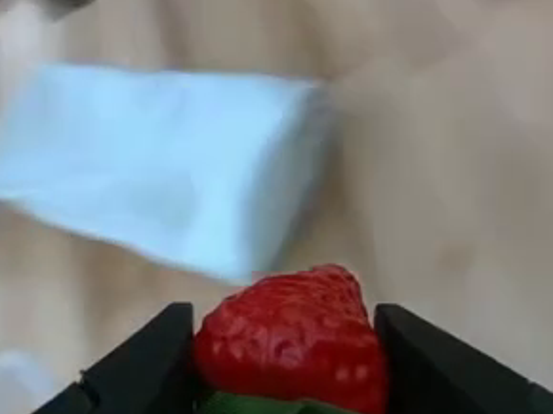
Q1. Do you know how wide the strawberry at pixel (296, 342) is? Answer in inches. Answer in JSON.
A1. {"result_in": 1.1}

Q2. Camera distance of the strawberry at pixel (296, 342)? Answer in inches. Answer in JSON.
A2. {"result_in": 3.5}

